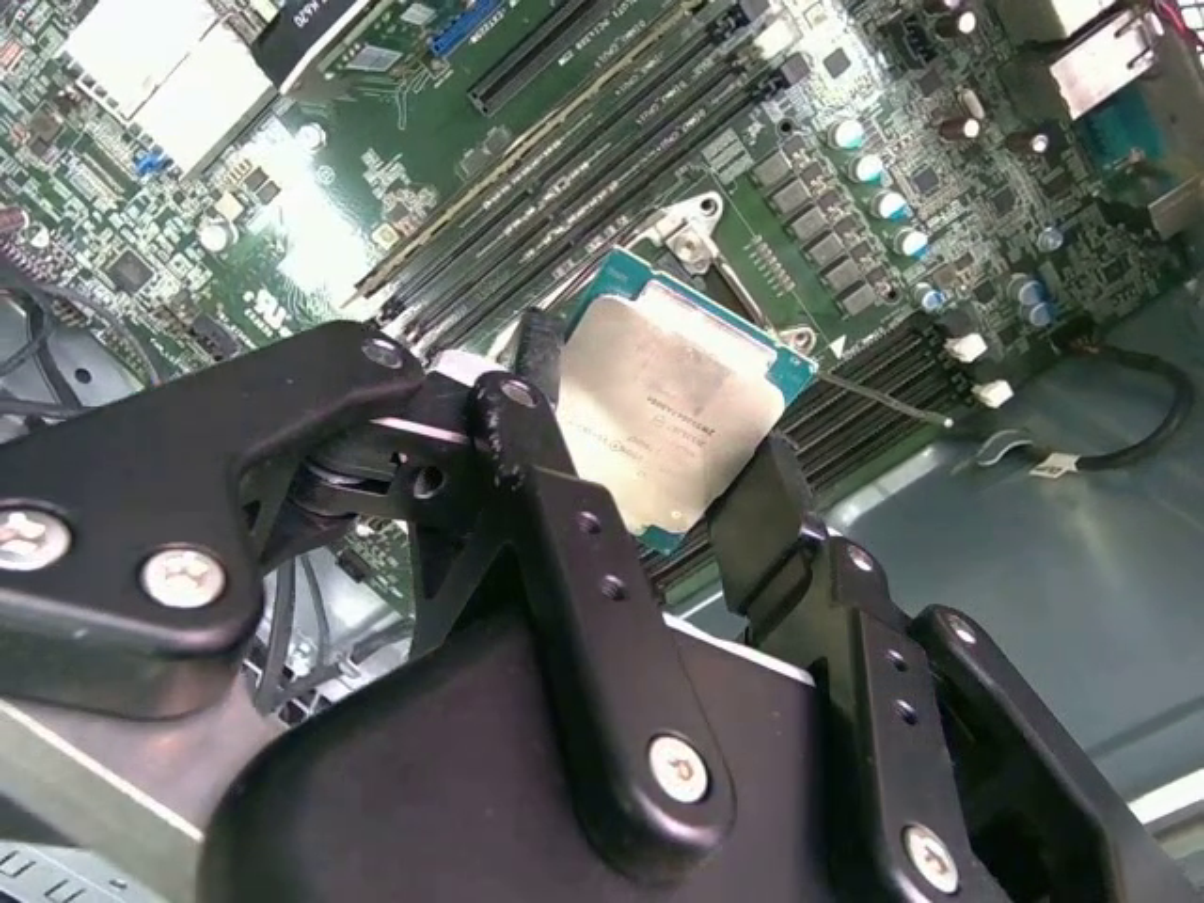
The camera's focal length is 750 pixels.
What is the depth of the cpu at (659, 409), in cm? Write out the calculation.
Actual span ≈ 4.2 cm
Endpoints: (563, 349), (744, 463)
Span in the image = √((744 − 563)² + (463 − 349)²) = 214 px
Distance from the camera = focal length × actual span ÷ span in the image = 750 × 4.2 ÷ 214 = 14.7 cm
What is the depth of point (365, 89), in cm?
22.2
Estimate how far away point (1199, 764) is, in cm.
14.7
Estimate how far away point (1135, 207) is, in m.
0.221
